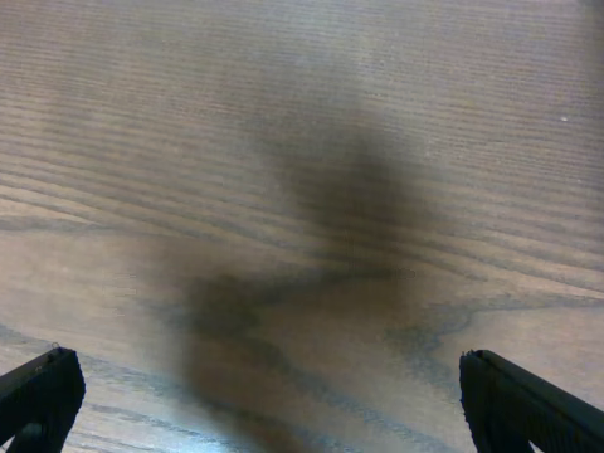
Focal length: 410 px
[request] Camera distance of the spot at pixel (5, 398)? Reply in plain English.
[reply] In this image, the depth of the spot at pixel (5, 398) is roughly 6.6 centimetres.
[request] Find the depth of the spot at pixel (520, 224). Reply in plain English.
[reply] The distance between the lens and the spot at pixel (520, 224) is 21.6 centimetres.
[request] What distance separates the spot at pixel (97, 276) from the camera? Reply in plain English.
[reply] In this image, the depth of the spot at pixel (97, 276) is roughly 20.1 centimetres.
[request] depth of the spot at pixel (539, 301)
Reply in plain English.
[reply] The camera is separated from the spot at pixel (539, 301) by 20.4 centimetres.
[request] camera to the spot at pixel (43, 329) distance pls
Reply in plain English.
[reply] From the lens, the spot at pixel (43, 329) is about 19.2 centimetres away.
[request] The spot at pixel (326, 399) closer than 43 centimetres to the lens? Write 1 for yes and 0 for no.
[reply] 1
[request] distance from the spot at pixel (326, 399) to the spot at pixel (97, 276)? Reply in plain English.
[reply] Straight-line distance, the spot at pixel (326, 399) to the spot at pixel (97, 276): 12.8 centimetres.
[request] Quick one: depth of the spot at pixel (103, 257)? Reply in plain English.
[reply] The camera's distance to the spot at pixel (103, 257) comes out to 20.4 centimetres.
